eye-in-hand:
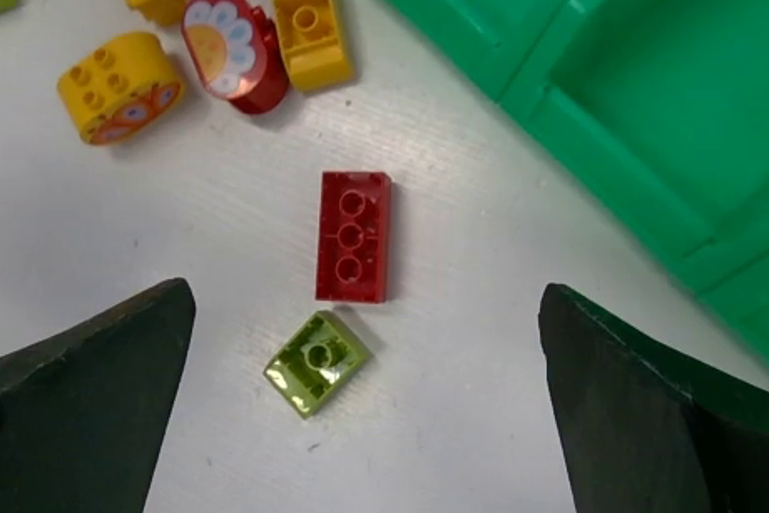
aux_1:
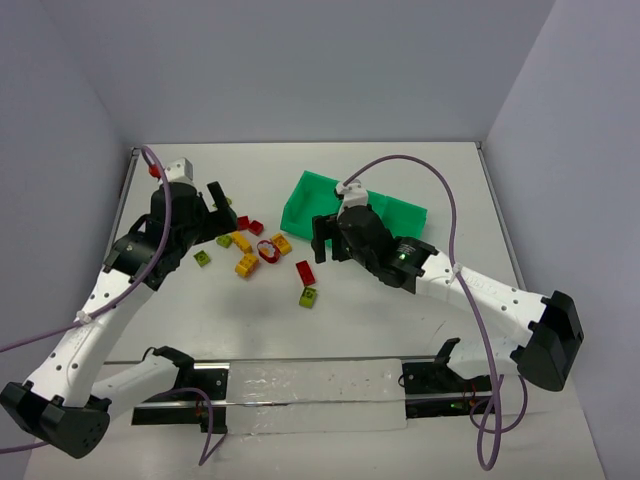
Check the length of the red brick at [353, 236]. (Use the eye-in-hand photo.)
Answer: 64 mm
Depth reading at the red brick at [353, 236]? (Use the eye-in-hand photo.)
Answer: 330 mm
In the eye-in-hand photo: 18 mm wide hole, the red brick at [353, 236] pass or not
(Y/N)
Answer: N
